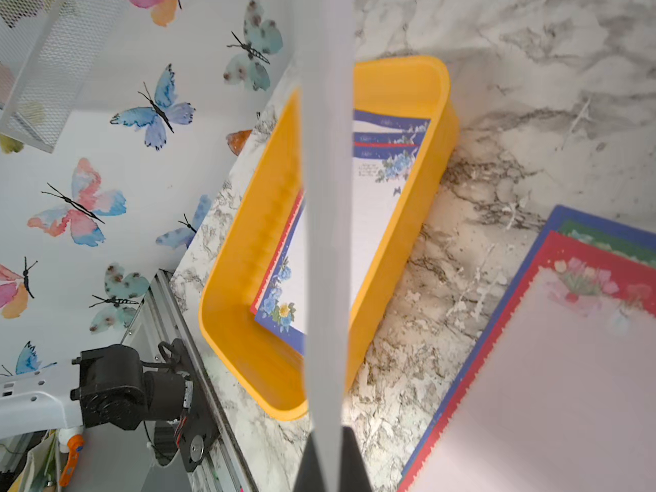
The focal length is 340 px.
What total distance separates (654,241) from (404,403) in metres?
0.219

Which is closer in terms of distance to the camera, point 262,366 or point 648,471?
point 648,471

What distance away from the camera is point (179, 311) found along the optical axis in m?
0.627

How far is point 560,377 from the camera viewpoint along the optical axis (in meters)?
0.244

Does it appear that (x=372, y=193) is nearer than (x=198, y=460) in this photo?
Yes

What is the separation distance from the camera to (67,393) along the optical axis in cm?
38.1

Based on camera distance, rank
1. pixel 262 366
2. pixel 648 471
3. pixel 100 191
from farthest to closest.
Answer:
pixel 100 191, pixel 262 366, pixel 648 471

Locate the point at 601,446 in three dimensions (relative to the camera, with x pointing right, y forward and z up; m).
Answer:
(0.176, 0.220, -0.121)

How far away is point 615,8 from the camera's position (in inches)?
12.18

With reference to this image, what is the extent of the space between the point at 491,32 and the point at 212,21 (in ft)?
1.580

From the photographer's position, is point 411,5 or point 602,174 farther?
point 411,5

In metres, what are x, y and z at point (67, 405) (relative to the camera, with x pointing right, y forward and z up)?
(-0.297, 0.378, -0.170)

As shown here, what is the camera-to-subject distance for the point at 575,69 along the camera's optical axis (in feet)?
1.026

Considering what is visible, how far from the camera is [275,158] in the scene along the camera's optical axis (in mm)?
471

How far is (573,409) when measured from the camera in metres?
0.234

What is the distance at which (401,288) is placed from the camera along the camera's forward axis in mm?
351

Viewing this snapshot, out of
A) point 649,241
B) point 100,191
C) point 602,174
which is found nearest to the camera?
point 649,241

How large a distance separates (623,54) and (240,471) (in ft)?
1.795

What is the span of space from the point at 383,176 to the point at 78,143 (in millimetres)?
529

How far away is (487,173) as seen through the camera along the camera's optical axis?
33.4cm

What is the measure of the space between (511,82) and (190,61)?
1.774 ft

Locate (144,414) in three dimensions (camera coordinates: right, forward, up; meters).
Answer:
(-0.245, 0.444, -0.211)

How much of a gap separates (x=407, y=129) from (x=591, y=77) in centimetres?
16.7
